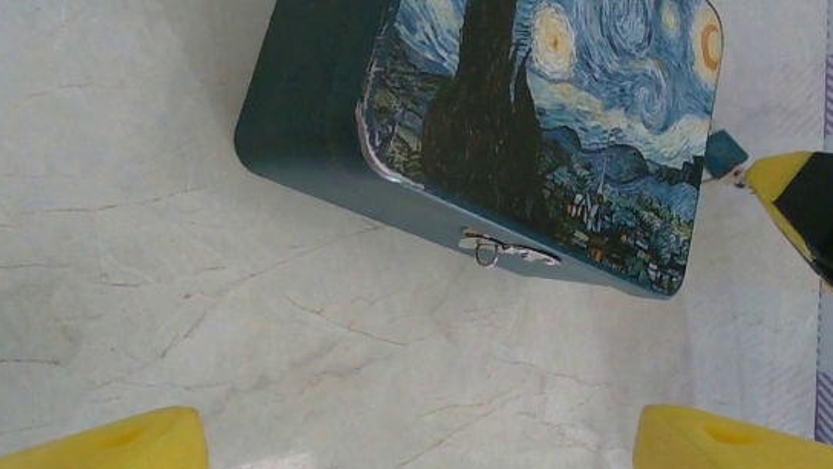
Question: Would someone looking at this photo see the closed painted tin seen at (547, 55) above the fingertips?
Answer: yes

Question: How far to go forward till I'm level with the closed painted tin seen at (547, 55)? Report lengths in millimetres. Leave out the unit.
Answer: 118

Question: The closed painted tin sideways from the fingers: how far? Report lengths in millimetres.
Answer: 40 right

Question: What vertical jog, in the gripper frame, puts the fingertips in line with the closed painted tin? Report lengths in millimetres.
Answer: 34 up

